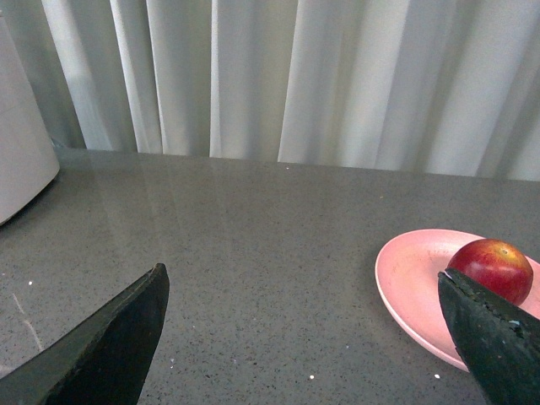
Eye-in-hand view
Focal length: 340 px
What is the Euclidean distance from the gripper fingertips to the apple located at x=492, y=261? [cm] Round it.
About 36 centimeters.

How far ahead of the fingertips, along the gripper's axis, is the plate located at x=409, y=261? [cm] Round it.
About 28 centimeters.

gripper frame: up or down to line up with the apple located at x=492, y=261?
Down.

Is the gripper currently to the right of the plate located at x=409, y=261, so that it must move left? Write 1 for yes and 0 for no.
0

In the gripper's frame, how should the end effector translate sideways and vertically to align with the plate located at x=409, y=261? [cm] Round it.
Right 18 centimeters; down 22 centimeters.

